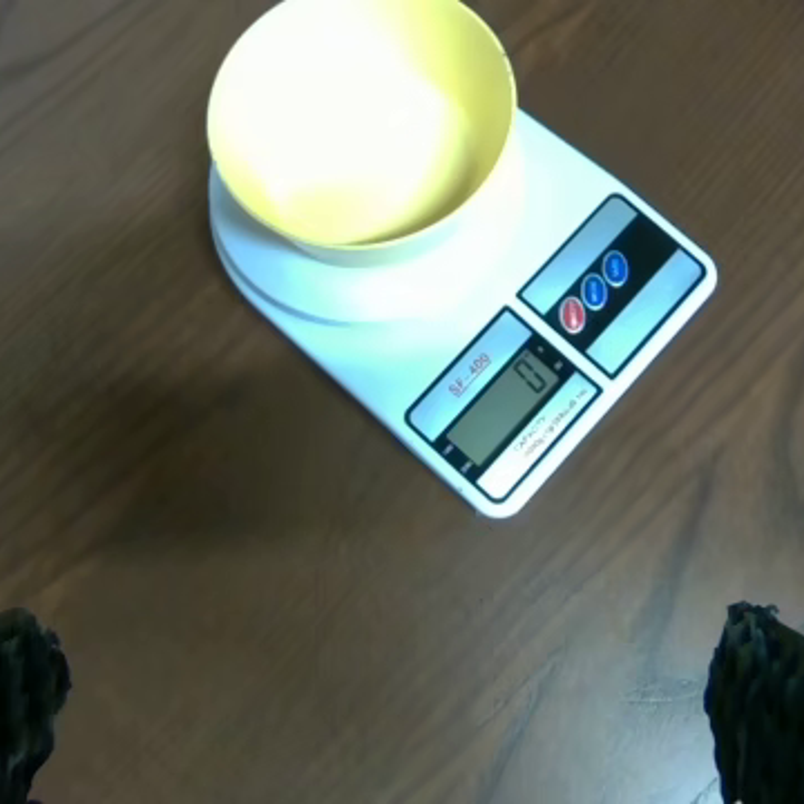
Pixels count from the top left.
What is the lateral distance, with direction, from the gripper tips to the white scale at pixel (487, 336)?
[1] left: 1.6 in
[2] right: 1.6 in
2
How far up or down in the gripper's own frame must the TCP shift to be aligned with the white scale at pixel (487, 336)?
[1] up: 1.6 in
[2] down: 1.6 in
2
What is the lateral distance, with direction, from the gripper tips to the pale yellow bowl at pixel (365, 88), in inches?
Left: 0.5 in.
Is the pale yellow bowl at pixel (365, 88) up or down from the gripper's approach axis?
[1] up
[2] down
1
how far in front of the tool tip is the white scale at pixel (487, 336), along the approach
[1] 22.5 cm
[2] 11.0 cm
1
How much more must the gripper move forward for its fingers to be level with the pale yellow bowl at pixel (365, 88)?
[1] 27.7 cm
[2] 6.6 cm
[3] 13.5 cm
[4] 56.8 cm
1
